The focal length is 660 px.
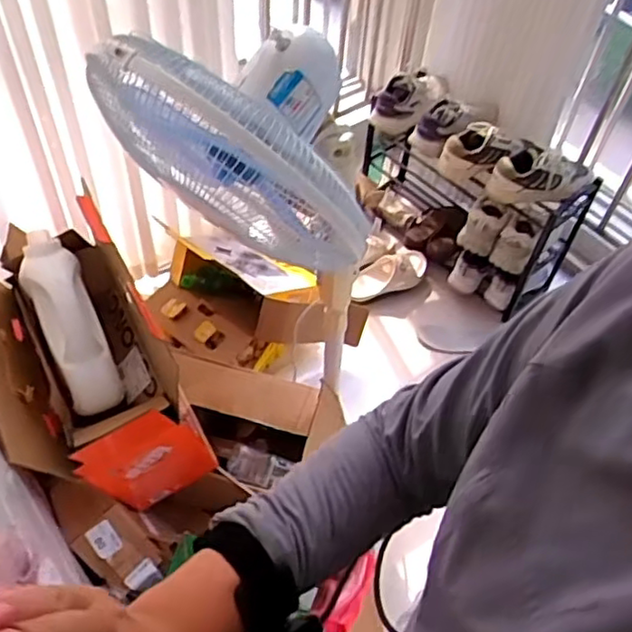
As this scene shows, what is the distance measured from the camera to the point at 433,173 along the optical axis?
1.834 metres

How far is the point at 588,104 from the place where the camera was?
6.945ft

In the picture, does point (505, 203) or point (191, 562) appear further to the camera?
point (505, 203)

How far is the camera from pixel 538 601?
0.271m

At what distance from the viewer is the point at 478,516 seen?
308 millimetres

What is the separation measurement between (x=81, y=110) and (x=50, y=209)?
0.725ft

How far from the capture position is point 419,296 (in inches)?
70.68

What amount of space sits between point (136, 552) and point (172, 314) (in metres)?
0.650

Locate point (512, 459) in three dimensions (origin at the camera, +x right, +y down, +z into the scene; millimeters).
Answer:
(90, 66, 301)

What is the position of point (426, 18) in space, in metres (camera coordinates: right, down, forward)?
(0.357, -0.966, 2.137)

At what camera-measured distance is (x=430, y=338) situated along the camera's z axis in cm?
173.8

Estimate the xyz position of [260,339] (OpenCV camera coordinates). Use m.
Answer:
(-0.134, 0.055, 1.579)

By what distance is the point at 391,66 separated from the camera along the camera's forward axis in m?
2.345

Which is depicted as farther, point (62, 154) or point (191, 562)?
point (62, 154)

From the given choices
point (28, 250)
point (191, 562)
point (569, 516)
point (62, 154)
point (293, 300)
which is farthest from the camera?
point (293, 300)

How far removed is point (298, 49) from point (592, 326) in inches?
25.51

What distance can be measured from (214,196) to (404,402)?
69.4 centimetres

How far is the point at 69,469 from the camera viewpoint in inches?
38.11

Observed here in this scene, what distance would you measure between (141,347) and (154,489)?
10.38 inches

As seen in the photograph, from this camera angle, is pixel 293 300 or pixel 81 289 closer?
pixel 81 289

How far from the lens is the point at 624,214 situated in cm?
182.1

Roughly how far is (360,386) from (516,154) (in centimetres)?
67.5

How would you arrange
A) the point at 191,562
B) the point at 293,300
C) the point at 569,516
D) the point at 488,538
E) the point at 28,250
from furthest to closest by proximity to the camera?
the point at 293,300 > the point at 28,250 > the point at 191,562 > the point at 488,538 > the point at 569,516
